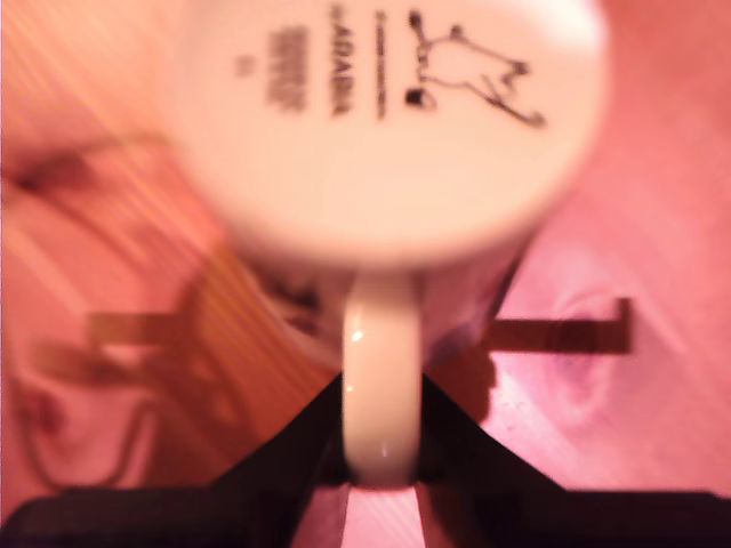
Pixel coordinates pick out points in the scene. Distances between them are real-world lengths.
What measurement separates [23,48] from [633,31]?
0.204m

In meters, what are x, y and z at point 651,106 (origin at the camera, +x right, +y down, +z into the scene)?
(0.090, -0.054, 0.168)

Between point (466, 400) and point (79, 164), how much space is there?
156 millimetres

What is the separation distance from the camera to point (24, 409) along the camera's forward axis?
186mm

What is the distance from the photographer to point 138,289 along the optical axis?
181 millimetres

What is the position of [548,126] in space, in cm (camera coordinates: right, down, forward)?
(2.6, -2.2, 7.7)

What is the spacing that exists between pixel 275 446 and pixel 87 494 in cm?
3.7

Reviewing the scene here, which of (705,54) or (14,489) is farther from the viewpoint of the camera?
(14,489)

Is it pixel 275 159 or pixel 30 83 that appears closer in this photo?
pixel 275 159

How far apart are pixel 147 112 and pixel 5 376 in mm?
107

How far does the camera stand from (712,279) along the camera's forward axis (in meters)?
0.170

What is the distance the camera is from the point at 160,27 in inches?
6.94

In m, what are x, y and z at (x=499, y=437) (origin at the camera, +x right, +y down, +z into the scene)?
(0.043, 0.056, 0.177)

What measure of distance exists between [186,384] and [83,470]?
0.049 meters

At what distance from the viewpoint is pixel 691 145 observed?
16.8 centimetres

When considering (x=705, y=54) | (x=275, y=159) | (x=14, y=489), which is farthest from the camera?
(x=14, y=489)

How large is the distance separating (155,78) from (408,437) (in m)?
0.153

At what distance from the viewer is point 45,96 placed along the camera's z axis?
179 mm

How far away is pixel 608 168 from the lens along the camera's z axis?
17.0cm

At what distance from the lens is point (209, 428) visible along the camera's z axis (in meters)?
0.182

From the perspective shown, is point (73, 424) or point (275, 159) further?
point (73, 424)

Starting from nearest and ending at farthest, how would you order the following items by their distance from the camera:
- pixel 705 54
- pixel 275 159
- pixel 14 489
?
pixel 275 159 → pixel 705 54 → pixel 14 489

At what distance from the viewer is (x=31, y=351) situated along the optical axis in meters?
0.185
